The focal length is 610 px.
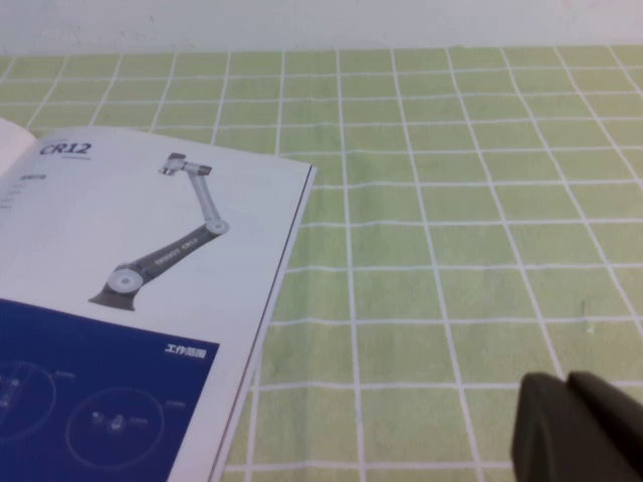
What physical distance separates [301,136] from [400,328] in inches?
7.34

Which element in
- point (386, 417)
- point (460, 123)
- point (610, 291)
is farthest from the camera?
point (460, 123)

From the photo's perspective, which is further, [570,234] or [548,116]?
[548,116]

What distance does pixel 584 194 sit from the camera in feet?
1.260

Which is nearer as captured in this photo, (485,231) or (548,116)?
(485,231)

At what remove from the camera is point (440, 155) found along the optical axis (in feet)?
1.364

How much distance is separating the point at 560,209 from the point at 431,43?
0.228 meters

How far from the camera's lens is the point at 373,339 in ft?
0.984

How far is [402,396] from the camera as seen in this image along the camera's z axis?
0.277 metres

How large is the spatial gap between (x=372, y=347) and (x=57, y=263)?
17.9cm

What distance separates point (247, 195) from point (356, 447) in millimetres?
182

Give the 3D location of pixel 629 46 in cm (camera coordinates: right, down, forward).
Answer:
(26.8, -18.0, 53.2)

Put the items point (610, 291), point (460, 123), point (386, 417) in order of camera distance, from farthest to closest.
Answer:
point (460, 123) > point (610, 291) > point (386, 417)

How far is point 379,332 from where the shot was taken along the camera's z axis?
30.3 centimetres

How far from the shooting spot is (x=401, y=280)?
1.079 ft

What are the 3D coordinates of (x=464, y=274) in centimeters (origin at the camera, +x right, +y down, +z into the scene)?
(7.9, 1.1, 33.2)

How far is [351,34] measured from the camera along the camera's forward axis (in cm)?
52.6

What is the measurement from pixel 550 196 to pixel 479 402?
6.53 inches

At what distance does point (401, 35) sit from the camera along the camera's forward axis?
527 mm

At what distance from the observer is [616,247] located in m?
0.348

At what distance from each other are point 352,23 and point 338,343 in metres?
0.327

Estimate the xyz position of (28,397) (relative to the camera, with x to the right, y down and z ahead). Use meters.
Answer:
(-0.130, 0.064, 0.275)

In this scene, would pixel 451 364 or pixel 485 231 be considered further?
pixel 485 231
